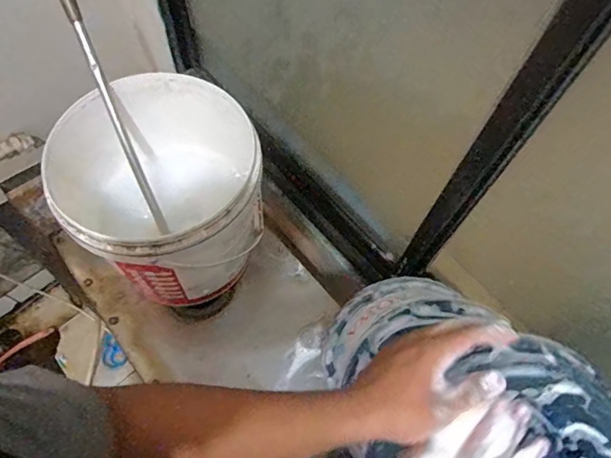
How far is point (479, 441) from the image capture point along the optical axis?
0.372 metres

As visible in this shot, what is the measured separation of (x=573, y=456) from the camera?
1.357 ft

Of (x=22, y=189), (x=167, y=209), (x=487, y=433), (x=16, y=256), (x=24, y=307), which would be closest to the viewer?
(x=487, y=433)

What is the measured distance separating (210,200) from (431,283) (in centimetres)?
40.4

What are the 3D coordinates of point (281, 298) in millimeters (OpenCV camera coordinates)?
(-48, 134, 858)

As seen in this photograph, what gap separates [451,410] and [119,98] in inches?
25.67

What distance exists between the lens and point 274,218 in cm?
97.1

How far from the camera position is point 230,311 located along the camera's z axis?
2.782ft

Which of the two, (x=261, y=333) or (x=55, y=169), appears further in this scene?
(x=261, y=333)

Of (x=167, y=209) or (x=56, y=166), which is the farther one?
(x=167, y=209)

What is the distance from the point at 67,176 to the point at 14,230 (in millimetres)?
671

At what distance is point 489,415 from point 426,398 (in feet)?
0.186

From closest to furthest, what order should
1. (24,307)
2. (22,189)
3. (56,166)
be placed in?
1. (56,166)
2. (22,189)
3. (24,307)

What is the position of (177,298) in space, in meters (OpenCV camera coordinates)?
(-0.229, 0.124, 0.787)

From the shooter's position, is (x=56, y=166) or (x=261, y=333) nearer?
(x=56, y=166)

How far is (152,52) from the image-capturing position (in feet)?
4.088

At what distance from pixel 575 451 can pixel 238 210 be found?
1.497 ft

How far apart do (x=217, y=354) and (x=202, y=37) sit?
64.1 cm

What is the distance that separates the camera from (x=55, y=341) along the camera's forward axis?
1.446 m

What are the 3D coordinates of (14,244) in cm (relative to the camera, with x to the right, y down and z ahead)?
(-84.0, 4.5, 125.1)

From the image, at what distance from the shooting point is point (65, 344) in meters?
1.431

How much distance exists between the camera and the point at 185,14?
911mm

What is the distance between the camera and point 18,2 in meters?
0.943
